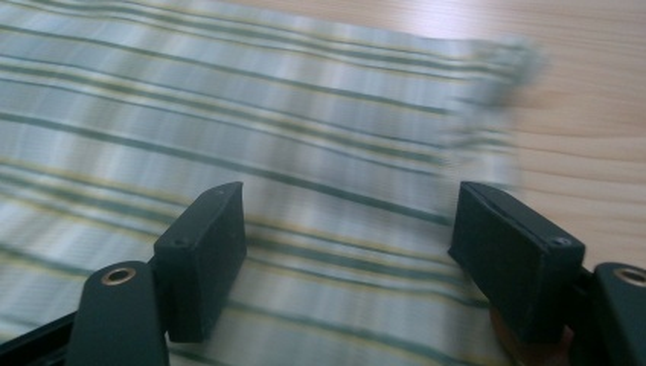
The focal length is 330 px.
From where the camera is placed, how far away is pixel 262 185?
0.385 ft

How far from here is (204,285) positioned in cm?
6.7

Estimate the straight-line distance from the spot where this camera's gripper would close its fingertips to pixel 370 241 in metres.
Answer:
0.01

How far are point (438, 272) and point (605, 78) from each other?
0.13m

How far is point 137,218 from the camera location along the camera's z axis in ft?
0.36

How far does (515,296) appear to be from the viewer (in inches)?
2.74

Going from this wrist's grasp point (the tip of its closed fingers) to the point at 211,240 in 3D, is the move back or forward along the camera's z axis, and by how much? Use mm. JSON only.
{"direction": "back", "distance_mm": 43}

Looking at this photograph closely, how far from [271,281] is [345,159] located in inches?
2.04

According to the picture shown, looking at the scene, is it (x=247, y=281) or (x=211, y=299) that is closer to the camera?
(x=211, y=299)

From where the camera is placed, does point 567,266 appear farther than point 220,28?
No

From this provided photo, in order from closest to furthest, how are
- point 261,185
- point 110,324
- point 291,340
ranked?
point 110,324, point 291,340, point 261,185

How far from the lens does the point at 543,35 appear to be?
169mm

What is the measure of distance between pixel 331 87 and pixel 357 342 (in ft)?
0.33

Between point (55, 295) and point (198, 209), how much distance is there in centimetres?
6.0

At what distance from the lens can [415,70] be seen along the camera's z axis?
15.3cm

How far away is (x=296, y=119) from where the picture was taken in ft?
0.44

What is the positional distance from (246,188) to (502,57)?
0.14 metres

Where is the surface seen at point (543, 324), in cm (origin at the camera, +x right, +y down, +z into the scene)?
(4.4, 2.8, 6.6)

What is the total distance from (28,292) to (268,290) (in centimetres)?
7.0

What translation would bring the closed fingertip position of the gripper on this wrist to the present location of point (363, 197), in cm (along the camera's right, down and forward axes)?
(0.6, -0.1, 0.5)

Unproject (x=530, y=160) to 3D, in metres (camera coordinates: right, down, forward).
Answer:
(0.081, -0.008, 0.128)

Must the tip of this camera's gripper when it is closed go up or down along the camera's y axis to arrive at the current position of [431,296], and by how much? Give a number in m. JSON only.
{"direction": "down", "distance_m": 0.028}

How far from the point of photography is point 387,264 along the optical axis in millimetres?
104

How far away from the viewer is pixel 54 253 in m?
0.10

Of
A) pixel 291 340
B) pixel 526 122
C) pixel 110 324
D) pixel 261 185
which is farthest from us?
pixel 526 122

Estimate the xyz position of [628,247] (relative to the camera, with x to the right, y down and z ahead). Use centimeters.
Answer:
(10.2, 2.2, 11.0)

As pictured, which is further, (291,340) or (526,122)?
(526,122)
